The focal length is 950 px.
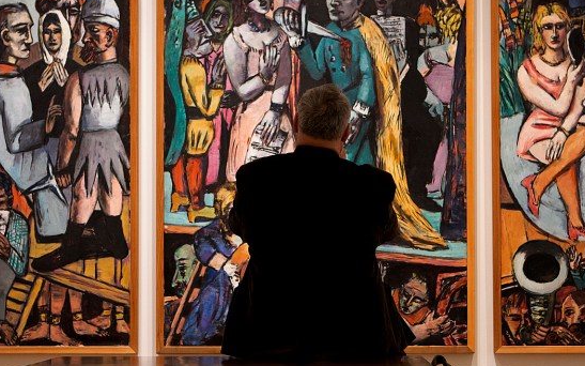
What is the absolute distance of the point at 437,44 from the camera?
6323mm

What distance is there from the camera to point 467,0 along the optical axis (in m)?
6.35

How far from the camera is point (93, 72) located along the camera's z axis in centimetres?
636

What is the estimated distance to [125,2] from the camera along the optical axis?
640 cm

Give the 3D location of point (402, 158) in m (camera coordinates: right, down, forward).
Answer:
(0.73, -0.16, 6.25)

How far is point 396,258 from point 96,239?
1.98m

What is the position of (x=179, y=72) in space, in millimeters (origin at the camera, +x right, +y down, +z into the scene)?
(-749, -728, 6352)

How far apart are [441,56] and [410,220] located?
1.11m

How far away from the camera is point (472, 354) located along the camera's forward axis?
6.18 meters

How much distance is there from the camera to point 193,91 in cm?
633

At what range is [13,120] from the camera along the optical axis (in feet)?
20.8

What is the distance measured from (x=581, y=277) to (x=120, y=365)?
3730 mm

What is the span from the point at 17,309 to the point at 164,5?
223cm

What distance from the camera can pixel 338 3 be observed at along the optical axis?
250 inches

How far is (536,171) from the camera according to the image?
6237mm

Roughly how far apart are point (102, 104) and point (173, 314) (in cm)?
147

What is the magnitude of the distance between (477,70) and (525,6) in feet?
1.71

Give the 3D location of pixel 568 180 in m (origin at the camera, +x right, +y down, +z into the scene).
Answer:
(1.82, -0.02, 6.22)
